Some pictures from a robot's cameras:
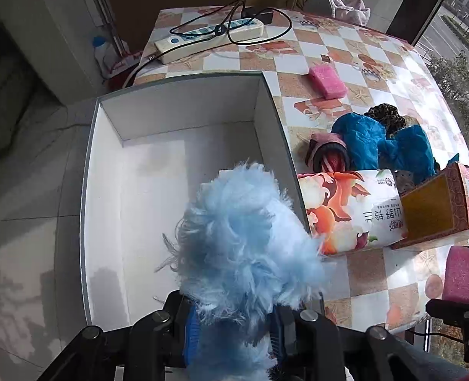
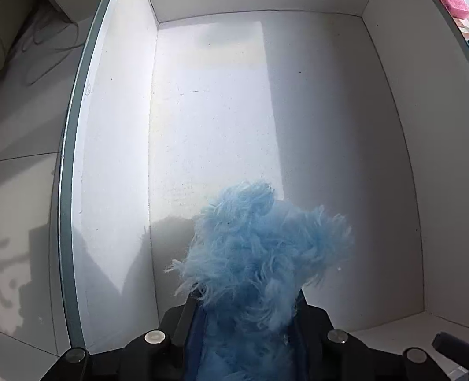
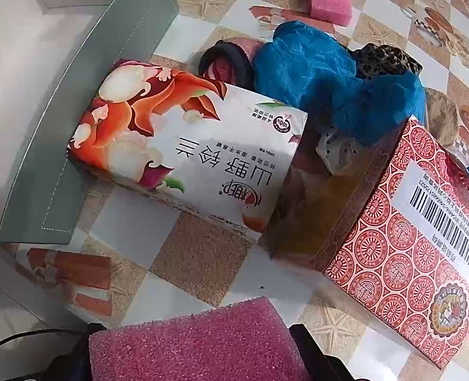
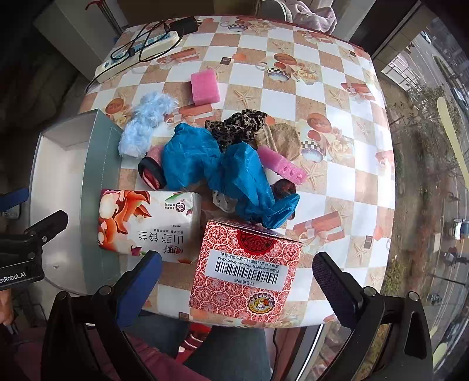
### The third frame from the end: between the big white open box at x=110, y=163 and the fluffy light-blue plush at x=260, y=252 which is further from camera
the big white open box

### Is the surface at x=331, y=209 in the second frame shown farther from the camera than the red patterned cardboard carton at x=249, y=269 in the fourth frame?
yes

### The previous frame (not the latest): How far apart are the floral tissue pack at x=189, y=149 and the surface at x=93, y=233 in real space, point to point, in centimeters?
around 12.5 cm

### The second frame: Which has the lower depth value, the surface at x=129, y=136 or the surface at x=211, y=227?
the surface at x=211, y=227

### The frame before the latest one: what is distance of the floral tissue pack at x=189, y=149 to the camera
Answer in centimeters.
around 18.6 cm

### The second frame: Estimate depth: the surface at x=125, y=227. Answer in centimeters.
around 13.9 cm

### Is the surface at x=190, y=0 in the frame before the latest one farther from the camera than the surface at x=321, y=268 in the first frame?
yes

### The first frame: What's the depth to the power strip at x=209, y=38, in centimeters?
around 36.0 cm

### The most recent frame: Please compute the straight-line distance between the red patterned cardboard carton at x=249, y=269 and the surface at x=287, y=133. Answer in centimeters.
around 20.4 cm

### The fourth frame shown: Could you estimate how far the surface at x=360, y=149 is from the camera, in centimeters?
around 29.3 cm

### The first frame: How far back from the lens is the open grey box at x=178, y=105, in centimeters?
around 28.2 cm

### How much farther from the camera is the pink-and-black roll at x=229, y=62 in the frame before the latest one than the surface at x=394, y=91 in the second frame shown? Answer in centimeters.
3.5 cm

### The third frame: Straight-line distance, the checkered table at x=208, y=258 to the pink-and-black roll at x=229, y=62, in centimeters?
around 16.3 cm

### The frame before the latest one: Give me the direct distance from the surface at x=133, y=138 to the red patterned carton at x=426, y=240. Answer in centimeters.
around 17.6 cm

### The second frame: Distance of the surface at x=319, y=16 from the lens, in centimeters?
around 21.0 cm

